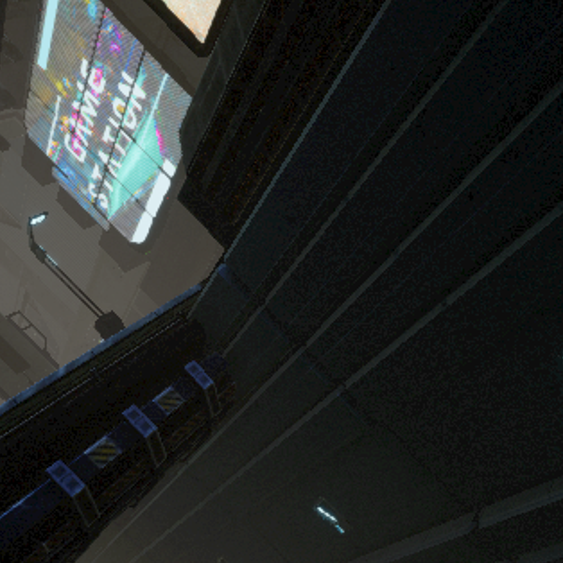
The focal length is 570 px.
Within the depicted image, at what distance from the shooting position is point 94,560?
21222 mm

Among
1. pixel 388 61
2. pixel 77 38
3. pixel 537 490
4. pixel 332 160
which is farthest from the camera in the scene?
pixel 77 38

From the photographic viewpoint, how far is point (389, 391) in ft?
28.0

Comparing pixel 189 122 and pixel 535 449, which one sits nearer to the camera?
pixel 535 449

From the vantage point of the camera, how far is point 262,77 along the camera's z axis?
26.6ft

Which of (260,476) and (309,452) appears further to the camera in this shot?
(260,476)

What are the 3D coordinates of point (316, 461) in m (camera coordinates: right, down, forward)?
(0.68, 3.41, 10.52)

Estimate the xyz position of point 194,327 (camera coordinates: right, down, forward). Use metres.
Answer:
(-1.48, 0.86, 10.50)

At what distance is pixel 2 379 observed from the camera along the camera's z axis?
86.2ft

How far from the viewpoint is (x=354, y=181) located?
7.61m

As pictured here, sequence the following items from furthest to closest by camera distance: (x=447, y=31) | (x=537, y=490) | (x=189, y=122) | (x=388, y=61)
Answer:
(x=189, y=122), (x=537, y=490), (x=388, y=61), (x=447, y=31)

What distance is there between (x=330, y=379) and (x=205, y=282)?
2.93 meters

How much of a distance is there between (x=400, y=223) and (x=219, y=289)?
3.79 m

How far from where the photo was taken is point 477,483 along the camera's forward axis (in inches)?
336

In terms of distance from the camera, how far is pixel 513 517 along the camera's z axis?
319 inches

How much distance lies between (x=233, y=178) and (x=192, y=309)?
2.68 meters

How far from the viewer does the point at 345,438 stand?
967 centimetres

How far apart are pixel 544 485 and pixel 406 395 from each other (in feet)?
8.26

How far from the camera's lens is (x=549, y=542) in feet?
25.8

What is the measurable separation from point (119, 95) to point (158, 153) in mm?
2578

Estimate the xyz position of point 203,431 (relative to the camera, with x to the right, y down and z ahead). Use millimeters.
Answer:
(-1367, 2742, 10474)

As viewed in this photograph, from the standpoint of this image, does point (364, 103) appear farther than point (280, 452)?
No

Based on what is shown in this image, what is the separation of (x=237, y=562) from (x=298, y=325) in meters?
9.03
